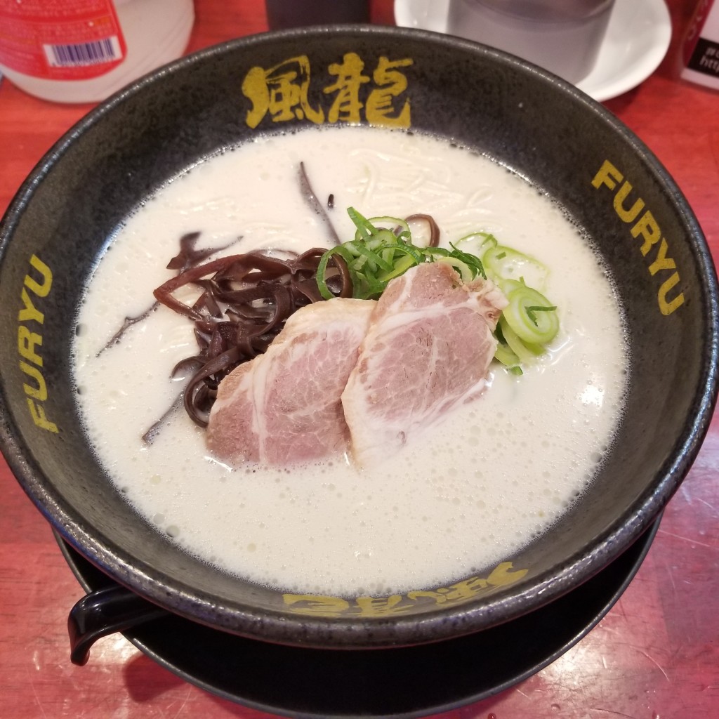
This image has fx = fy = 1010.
Where along the depth axis is the sliced chashu pork @ (419,357), counting from the camera? Tell me briefly.
Roughly 0.300 m.
Tell me the width of the sliced chashu pork @ (419,357) in the real world. Tell me briefly.
0.038 m wide.
